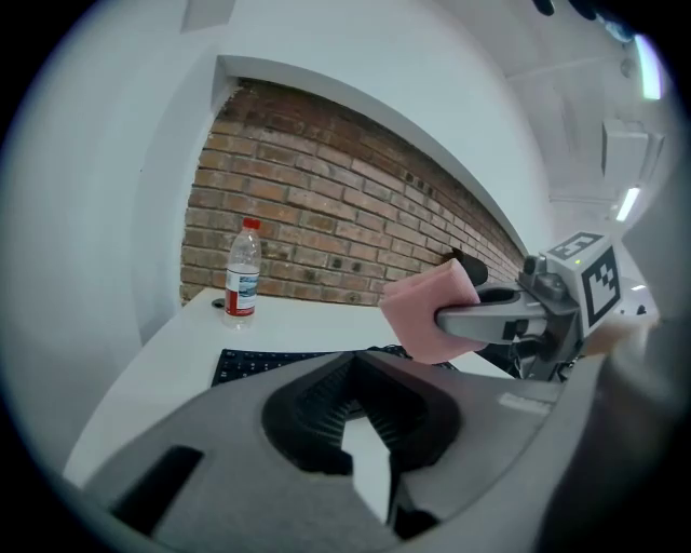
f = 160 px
If I'm looking through this camera, how far away is the spot at (379,378)? [cm] Leave out the unit.
7.7

What's the depth to the spot at (442,205)? [cm] Leave out the unit.
70.8

How far back from the lens is the spot at (385,278)? [cm] Leave out the unit.
67.0

distance camera the cloth seen at (425,310)
[cm] Leave out the unit.
16.1

Are the camera and the keyboard seen at (269,365) separated by more than 10cm?
Yes

What's the depth to the spot at (234,176)? [cm] Leave out the unit.
38.4

What's the distance from my viewpoint to the spot at (224,301)? [cm] Leave out the unit.
38.2

what is distance of the spot at (407,229) to the camera
[cm] Leave out the unit.
65.8

